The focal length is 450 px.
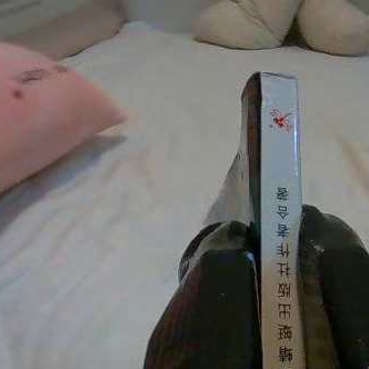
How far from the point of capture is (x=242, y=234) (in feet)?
0.30

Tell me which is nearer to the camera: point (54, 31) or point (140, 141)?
point (140, 141)

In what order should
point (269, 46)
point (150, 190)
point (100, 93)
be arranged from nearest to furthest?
point (150, 190) < point (100, 93) < point (269, 46)

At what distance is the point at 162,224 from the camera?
1.443 ft

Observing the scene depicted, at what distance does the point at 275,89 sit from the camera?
10.8cm

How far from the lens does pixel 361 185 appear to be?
1.728ft

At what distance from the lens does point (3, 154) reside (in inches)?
15.41

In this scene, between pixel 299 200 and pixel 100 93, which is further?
pixel 100 93

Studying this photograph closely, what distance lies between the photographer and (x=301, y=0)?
1140 millimetres

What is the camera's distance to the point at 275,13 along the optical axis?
1.14m

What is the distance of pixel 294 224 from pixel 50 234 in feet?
1.18

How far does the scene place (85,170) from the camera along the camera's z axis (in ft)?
1.72

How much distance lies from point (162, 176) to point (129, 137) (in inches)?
4.74

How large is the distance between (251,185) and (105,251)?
321mm

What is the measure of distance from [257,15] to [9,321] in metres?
1.01

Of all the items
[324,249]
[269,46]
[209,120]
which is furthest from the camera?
[269,46]

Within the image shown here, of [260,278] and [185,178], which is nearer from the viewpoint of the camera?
[260,278]

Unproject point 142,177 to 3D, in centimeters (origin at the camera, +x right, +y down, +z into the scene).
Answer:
(-4.6, -0.8, 52.1)

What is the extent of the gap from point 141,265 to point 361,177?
0.31 metres

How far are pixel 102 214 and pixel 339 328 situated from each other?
0.40 meters

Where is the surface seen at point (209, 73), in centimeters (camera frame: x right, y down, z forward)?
(5.0, -22.0, 90.7)

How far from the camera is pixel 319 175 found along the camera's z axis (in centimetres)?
55.1

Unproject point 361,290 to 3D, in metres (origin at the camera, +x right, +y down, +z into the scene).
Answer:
(0.026, 0.016, 0.064)
